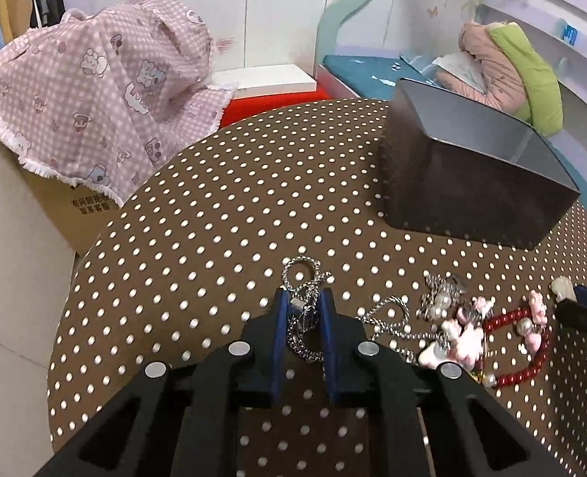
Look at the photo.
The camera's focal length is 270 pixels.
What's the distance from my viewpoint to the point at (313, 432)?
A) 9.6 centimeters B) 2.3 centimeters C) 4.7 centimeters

A

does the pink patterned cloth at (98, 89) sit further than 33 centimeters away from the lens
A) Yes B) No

A

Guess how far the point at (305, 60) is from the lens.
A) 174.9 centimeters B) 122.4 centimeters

B

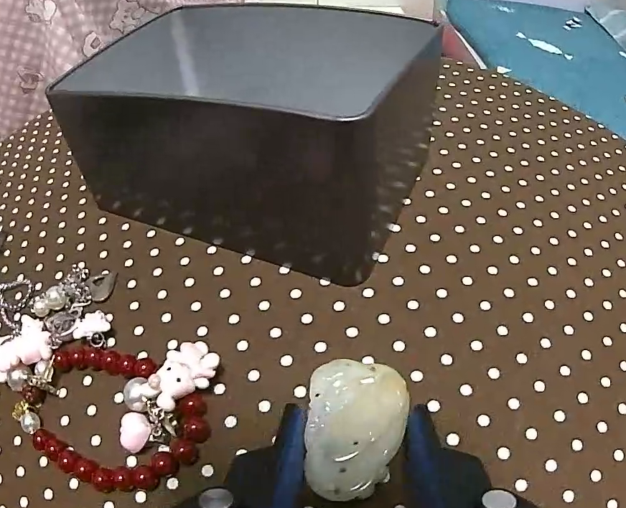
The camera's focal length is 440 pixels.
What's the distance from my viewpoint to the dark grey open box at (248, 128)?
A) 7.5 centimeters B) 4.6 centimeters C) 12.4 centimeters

C

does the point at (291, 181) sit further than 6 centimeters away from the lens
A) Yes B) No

A

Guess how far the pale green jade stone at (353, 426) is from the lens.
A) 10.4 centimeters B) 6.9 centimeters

A

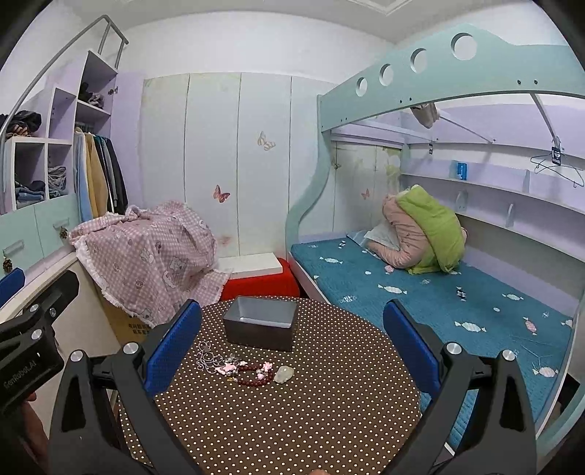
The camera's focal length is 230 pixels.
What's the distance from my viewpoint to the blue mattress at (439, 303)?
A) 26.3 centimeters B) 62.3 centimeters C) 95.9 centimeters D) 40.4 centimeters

C

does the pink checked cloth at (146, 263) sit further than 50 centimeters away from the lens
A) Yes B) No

A

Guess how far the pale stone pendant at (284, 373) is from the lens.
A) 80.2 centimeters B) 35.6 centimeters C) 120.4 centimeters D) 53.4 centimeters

B

